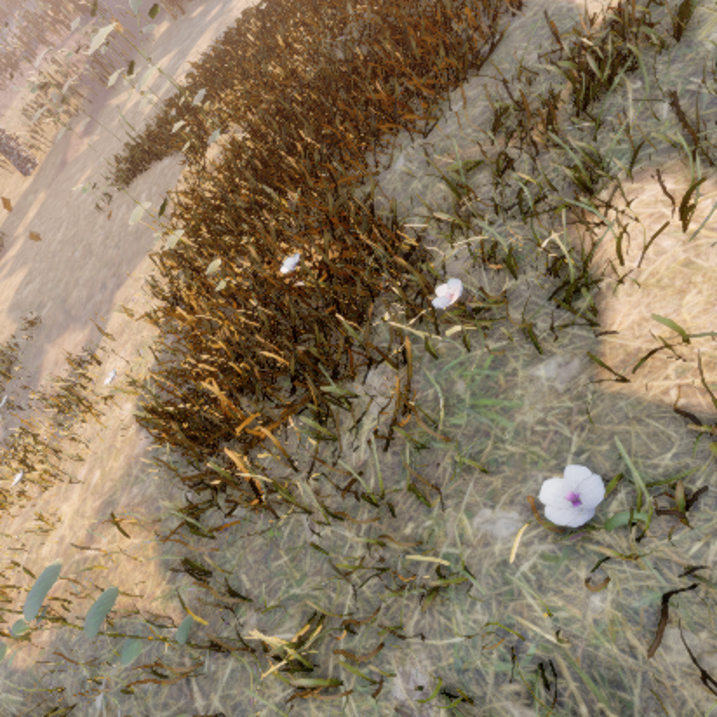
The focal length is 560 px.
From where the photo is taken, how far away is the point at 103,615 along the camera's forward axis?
2.68 meters

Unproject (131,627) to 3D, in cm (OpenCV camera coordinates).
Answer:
(-165, 198, 399)

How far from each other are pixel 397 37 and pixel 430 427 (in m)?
5.34

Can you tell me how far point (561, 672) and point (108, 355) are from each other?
744 centimetres

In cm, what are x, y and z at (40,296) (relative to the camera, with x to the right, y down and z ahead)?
(-712, -131, 1319)

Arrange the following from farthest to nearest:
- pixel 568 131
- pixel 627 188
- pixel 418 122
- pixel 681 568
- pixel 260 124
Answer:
1. pixel 260 124
2. pixel 418 122
3. pixel 568 131
4. pixel 627 188
5. pixel 681 568

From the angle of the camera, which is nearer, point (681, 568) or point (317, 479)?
point (681, 568)

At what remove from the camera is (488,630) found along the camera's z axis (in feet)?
7.78

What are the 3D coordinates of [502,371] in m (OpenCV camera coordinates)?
(0.84, 0.09, 3.20)

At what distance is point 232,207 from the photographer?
6865 mm

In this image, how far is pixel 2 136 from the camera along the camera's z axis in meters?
22.3

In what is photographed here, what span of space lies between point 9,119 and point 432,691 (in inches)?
1297

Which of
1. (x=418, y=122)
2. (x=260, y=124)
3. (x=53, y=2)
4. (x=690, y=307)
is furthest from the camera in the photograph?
(x=53, y=2)

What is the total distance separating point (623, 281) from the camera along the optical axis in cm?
303

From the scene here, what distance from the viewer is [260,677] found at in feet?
9.86

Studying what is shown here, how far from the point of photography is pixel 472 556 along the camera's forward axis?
263 cm

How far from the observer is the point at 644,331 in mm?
2764

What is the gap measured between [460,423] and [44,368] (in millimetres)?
10196

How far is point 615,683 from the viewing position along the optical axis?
2.20 metres

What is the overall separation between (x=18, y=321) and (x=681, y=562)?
14.5 m

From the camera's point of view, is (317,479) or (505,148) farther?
(505,148)

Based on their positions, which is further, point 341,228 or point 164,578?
point 341,228

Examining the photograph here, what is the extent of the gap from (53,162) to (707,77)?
926 inches
